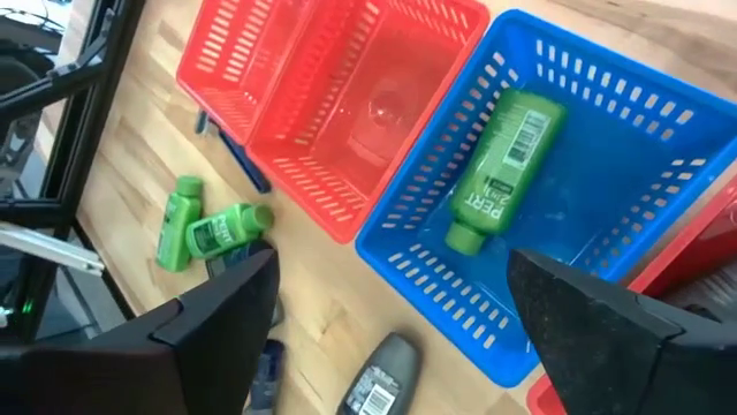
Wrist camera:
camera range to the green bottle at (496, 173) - 210 mm
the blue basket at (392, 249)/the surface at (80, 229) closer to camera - the blue basket at (392, 249)
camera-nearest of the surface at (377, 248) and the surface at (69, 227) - the surface at (377, 248)
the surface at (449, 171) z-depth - 240 mm
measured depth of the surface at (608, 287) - 78 mm
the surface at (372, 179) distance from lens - 283 mm
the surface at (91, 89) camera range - 476 mm
